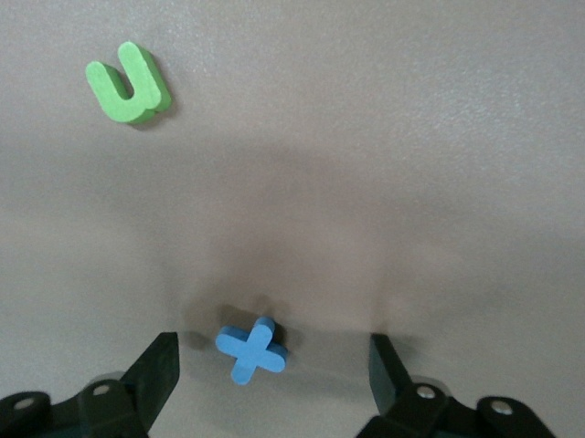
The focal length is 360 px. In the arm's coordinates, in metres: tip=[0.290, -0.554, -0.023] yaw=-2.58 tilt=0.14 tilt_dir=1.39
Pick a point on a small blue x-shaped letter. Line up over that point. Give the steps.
Small blue x-shaped letter: pixel (250, 350)
Going straight down, the gripper lands at: (273, 356)
Offset right in the picture ≈ -0.006 m
Offset up in the picture ≈ 0.015 m
Picture right, in the arm's axes = (cos(yaw), sin(yaw)) = (cos(-2.58), sin(-2.58)) = (-0.846, -0.533)
Picture up, in the arm's axes = (-sin(yaw), cos(yaw)) = (0.533, -0.846)
Move = offset right × picture right + offset up × picture up = -0.006 × (-0.846, -0.533) + 0.015 × (0.533, -0.846) = (0.013, -0.009) m
New position = tip + move = (0.290, -0.554) + (0.013, -0.009) = (0.303, -0.563) m
Length of the move = √(0.013² + (-0.009)²) = 0.016 m
Lined up before moving (within 0.02 m)? 0.016 < 0.02, so yes
